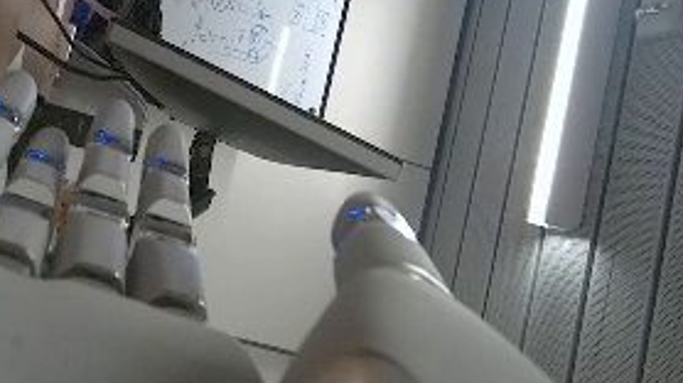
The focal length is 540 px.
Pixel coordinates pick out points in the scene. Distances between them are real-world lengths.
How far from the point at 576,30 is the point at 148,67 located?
1.664 m

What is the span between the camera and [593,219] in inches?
74.65

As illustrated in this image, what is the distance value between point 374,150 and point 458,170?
6.076ft

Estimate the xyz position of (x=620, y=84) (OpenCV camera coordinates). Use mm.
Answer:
(803, -308, 1914)

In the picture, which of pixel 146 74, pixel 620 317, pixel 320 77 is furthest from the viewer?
pixel 320 77

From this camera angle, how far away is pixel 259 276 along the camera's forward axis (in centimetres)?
232.9

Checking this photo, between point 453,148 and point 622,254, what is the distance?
0.852 metres

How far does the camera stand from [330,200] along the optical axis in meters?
2.433

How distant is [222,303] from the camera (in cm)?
227.2

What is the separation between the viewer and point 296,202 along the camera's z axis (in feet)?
7.778

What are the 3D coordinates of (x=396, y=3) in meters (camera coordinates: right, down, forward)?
(0.221, -0.763, 2.482)

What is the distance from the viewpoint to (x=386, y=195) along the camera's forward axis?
8.287 ft

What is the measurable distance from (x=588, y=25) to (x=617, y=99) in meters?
0.228

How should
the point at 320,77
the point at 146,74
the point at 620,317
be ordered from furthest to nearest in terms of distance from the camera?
the point at 320,77
the point at 620,317
the point at 146,74

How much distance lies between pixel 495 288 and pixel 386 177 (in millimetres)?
1595

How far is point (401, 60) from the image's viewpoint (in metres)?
2.508

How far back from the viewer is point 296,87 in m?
2.131

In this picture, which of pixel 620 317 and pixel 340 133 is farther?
pixel 620 317

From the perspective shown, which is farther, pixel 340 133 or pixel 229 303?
pixel 229 303

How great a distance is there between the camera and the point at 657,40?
184.2 cm

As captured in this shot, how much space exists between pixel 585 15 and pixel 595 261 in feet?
2.284

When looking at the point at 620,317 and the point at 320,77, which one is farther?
the point at 320,77

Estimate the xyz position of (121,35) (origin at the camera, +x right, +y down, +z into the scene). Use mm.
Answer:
(-232, -153, 535)
